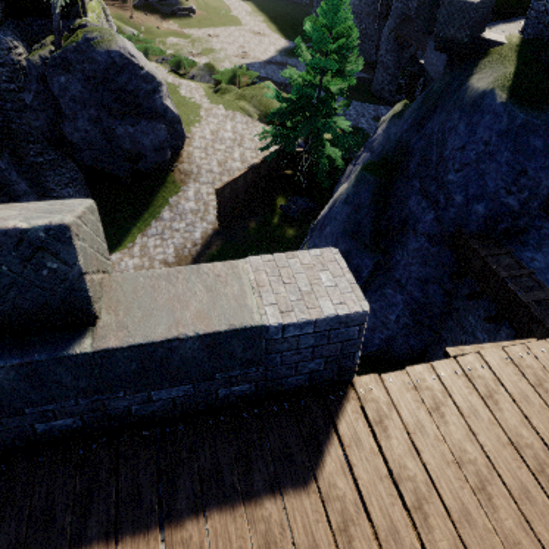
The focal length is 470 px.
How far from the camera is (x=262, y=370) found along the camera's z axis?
14.5 feet

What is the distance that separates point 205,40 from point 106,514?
175ft

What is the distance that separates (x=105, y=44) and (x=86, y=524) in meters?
20.0

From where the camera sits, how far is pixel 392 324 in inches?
668

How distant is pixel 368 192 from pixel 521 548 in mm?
15000

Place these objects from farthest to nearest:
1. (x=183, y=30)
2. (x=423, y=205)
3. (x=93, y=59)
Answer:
(x=183, y=30)
(x=93, y=59)
(x=423, y=205)

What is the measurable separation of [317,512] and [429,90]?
1707 cm

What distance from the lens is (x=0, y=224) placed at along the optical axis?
3.33 meters

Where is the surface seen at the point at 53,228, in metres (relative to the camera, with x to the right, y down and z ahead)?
(-1.47, -0.31, 3.38)

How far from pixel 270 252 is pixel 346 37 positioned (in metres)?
10.6

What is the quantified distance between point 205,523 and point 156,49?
39830mm

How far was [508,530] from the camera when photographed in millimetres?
3643

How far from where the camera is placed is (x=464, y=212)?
14535 millimetres

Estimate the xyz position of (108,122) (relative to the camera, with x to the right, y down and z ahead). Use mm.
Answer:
(-7111, -6611, 21541)

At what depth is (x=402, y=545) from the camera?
3581 millimetres

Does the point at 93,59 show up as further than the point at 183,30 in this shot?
No

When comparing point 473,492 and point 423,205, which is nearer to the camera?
point 473,492

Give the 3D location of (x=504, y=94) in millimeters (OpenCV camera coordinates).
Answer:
(6942, -5405, 13556)

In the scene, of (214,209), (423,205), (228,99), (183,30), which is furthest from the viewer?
(183,30)

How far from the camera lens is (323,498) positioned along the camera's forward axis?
153 inches

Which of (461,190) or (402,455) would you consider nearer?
(402,455)

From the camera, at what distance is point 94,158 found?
22801 mm

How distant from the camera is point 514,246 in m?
13.8
